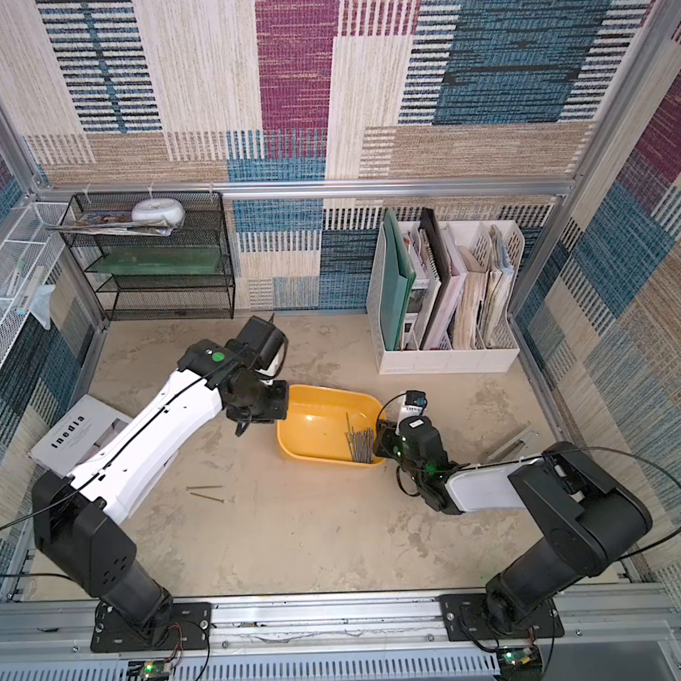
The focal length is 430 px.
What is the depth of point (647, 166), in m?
0.787
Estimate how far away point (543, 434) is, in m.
0.988
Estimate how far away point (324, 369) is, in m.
1.106
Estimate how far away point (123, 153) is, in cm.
90.0
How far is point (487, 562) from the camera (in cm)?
81.6
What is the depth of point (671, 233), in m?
0.739
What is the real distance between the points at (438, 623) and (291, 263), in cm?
85.2
